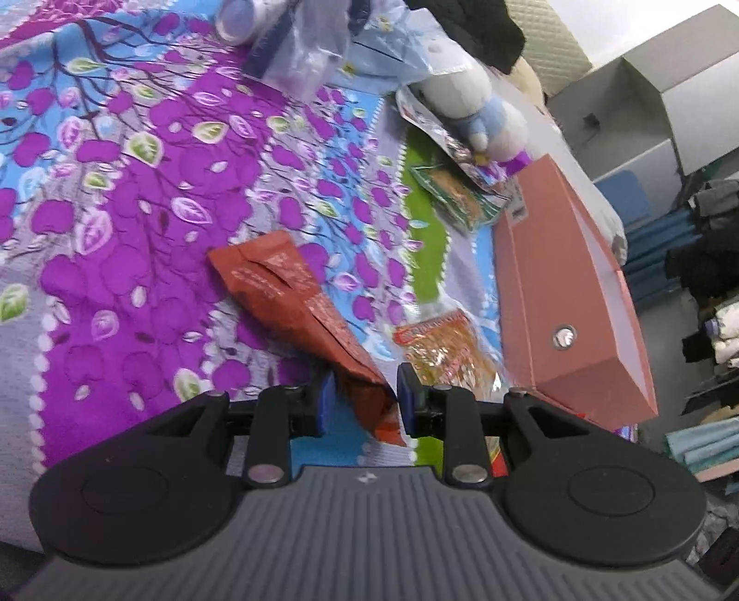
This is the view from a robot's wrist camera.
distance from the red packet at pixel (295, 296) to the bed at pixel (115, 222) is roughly 98 millimetres
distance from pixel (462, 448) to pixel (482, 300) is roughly 276 millimetres
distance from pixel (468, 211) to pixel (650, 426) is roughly 2353 millimetres
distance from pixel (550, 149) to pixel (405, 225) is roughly 733 millimetres
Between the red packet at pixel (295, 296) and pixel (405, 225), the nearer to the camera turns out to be the red packet at pixel (295, 296).
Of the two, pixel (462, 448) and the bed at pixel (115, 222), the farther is the bed at pixel (115, 222).
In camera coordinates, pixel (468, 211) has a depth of 374 millimetres.
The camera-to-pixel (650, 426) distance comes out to 1586 millimetres.
